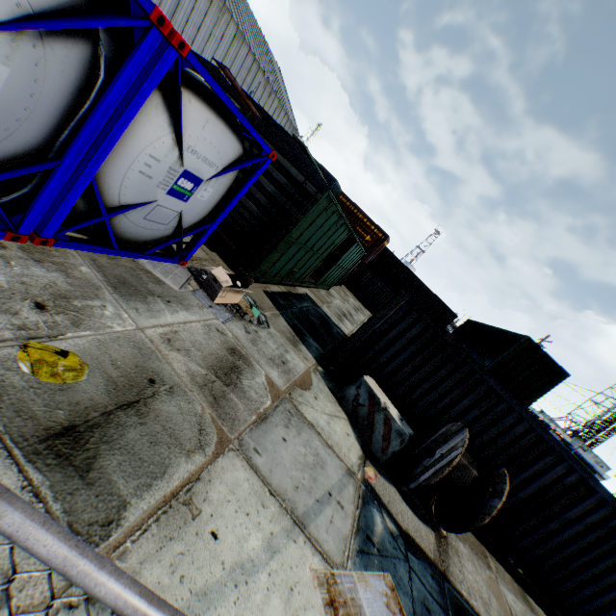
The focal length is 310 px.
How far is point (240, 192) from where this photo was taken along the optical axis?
618cm

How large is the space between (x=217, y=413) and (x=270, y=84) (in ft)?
166

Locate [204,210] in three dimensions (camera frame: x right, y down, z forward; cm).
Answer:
(-200, -189, 596)

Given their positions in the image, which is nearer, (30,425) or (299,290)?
(30,425)

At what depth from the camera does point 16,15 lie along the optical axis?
7.95 feet

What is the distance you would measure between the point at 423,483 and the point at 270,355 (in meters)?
3.90

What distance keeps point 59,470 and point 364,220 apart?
84.6 feet

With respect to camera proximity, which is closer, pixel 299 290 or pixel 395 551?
pixel 395 551

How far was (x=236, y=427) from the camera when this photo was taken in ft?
13.6

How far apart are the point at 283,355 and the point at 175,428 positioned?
3.81 metres

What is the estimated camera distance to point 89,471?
8.16 ft

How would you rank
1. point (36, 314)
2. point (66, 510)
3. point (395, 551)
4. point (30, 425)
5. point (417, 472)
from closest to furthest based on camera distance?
1. point (66, 510)
2. point (30, 425)
3. point (36, 314)
4. point (395, 551)
5. point (417, 472)

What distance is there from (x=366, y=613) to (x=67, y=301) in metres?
4.93

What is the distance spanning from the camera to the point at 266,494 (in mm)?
3666

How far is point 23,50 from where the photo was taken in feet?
8.48

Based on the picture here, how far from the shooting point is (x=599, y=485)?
691 centimetres

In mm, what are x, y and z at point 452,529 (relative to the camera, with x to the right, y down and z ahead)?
(2796, 4282, 5945)

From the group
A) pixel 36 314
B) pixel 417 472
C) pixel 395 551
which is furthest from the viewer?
pixel 417 472

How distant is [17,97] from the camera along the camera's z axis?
278 cm

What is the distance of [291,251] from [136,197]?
5.54m

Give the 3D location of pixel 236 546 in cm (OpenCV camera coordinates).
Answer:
(-68, 226, 292)

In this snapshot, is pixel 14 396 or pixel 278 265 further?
pixel 278 265

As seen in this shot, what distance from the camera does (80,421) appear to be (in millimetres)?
2717
